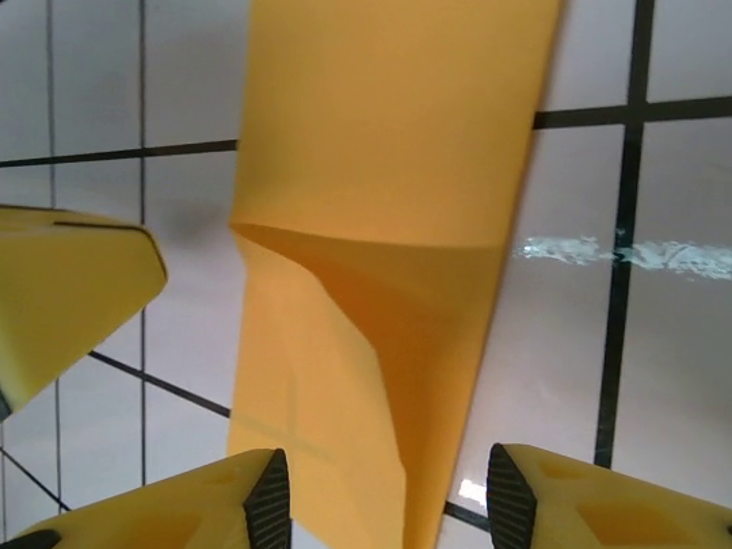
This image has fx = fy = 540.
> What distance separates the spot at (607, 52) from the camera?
~4.3 in
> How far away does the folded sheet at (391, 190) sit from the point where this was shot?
~5.8 in
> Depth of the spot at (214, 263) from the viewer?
~8.0 in
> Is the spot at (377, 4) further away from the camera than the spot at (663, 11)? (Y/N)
Y
